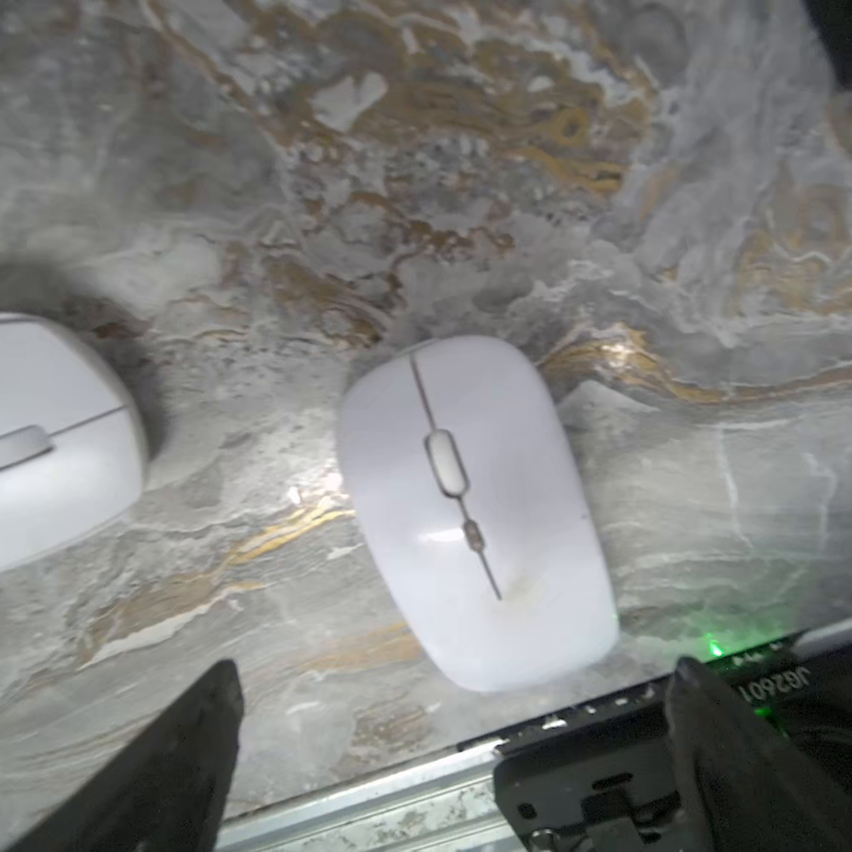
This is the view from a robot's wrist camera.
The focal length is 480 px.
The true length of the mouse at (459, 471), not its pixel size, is 0.095 meters.
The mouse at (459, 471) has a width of 0.054 meters.
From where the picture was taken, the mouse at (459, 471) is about 0.110 meters away.
